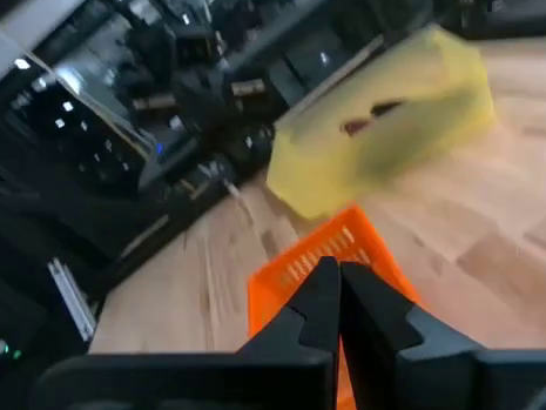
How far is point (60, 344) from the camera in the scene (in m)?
0.728

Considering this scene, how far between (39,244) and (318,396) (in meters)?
0.755

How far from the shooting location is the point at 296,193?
424 millimetres

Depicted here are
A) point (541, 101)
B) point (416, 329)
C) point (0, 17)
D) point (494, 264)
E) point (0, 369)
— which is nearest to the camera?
point (416, 329)

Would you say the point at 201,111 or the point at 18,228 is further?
the point at 18,228

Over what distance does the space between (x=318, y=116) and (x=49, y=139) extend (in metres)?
3.512

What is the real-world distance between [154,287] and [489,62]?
1.846ft

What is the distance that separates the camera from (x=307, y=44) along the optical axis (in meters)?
0.981

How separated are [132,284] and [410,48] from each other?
58.2cm

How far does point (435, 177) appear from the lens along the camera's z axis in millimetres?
348

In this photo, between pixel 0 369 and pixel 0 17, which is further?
pixel 0 17

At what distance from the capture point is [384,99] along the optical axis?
529mm

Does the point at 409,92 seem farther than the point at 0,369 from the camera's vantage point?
No

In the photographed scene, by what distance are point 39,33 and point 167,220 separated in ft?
10.725

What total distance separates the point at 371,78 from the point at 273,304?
0.358m

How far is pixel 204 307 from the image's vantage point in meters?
0.461

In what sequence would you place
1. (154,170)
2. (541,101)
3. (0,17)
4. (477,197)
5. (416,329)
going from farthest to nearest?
(0,17) > (154,170) > (541,101) > (477,197) > (416,329)

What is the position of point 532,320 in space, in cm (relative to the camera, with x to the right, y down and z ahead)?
(14.7, 6.5, 20.3)

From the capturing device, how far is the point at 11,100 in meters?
3.289

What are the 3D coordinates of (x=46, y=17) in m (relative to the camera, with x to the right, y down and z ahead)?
(-1.787, -1.489, 3.182)

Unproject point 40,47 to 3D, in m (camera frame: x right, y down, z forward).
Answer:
(-1.865, -1.269, 3.240)

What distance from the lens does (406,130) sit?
0.371 metres

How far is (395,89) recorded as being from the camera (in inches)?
20.59
